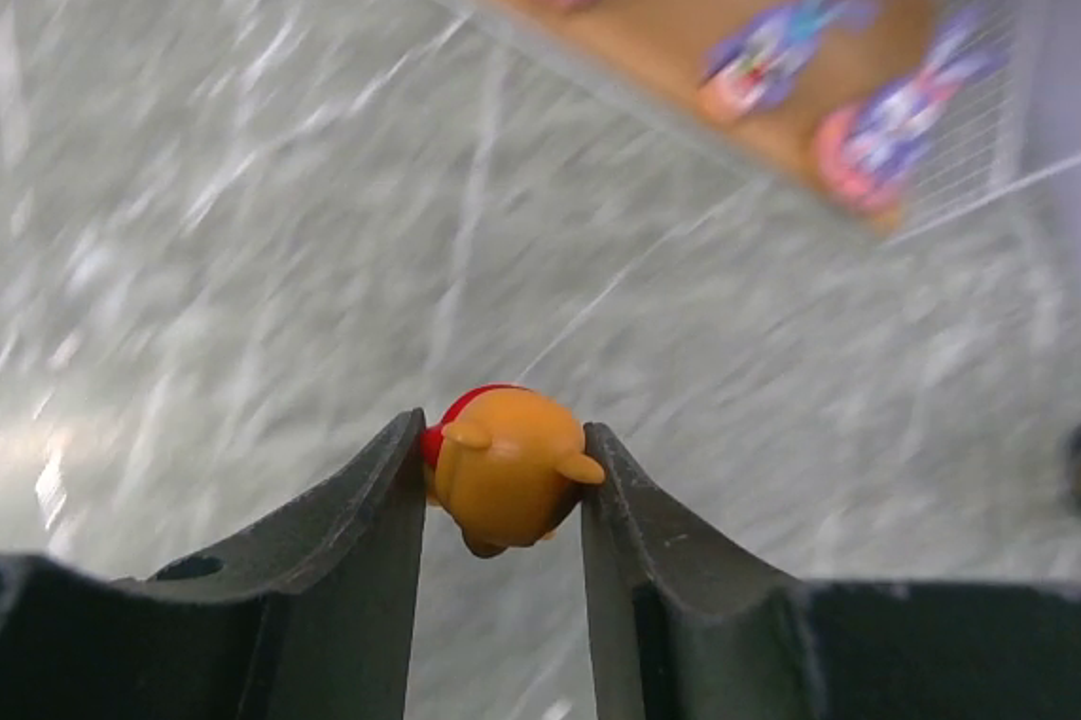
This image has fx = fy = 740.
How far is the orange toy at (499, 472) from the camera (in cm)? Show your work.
Physical size ≈ 2.6 cm
Endpoints: (454, 518), (564, 408)
Size in pixels = sqrt((564 - 454)^2 + (518 - 408)^2) = 156 px
Distance from the camera = focal length * physical size / size in pixels = 740 * 2.6 / 156 = 12.3 cm
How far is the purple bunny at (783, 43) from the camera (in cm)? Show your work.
Physical size ≈ 3.3 cm
Endpoints: (761, 13), (802, 68)
Size in pixels = sqrt((802 - 761)^2 + (68 - 13)^2) = 69 px
Distance from the camera = focal length * physical size / size in pixels = 740 * 3.3 / 69 = 35.4 cm
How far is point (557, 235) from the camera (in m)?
0.362
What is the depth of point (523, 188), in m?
0.360
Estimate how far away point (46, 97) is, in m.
0.292
